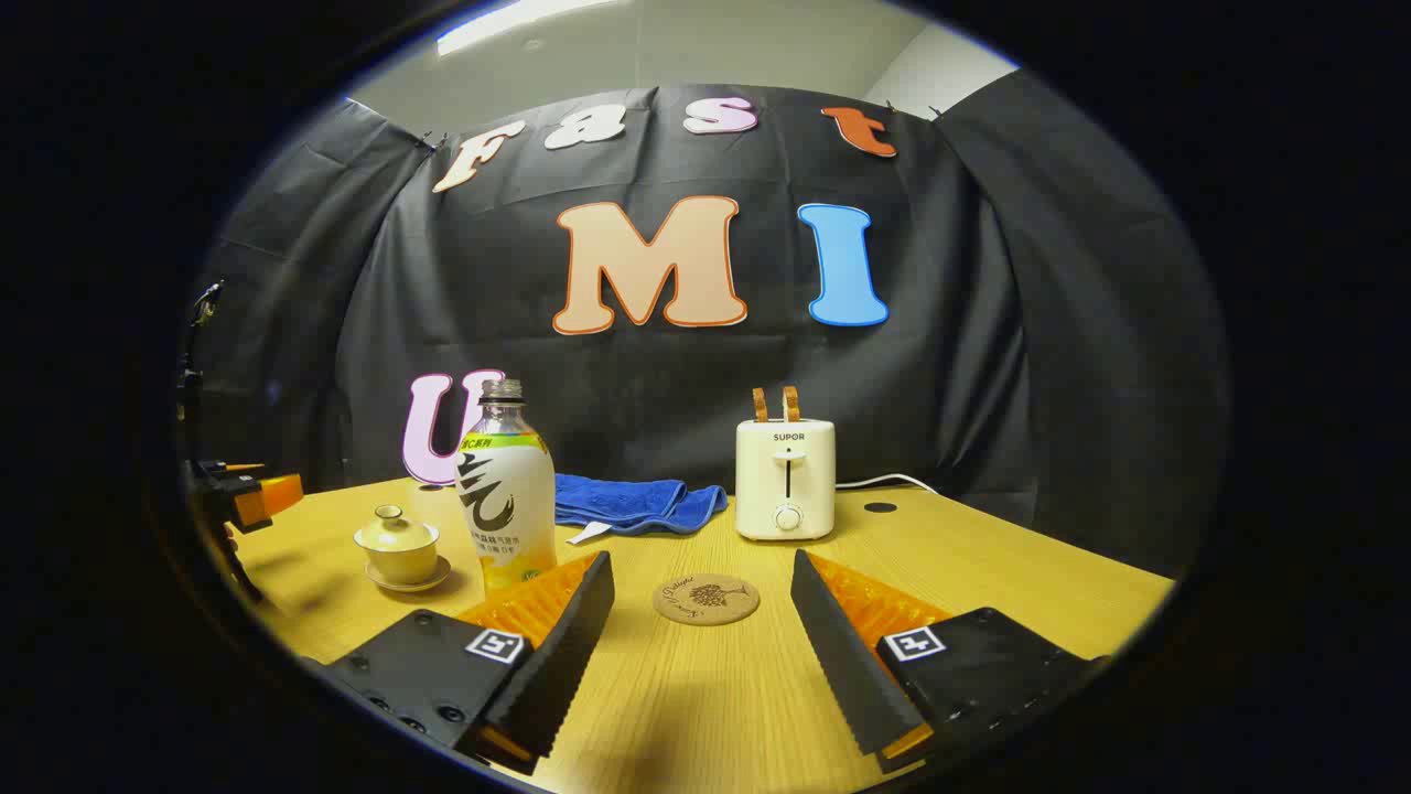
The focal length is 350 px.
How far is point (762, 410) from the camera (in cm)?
51.7
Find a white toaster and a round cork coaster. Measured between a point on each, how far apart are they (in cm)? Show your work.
White toaster: pixel (786, 453), depth ≈ 39.7 cm
Round cork coaster: pixel (702, 599), depth ≈ 27.3 cm
Gap in the image plane ≈ 16.4 cm
Depth gap = 39.7 - 27.3 = 12.4 cm
Straight-line distance = sqrt(gap in the image plane^2 + depth gap^2) = sqrt(16.4^2 + 12.4^2) = 20.6 cm
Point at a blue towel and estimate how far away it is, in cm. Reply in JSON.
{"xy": [634, 505], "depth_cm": 53.8}
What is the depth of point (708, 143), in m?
0.614
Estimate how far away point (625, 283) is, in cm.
62.8
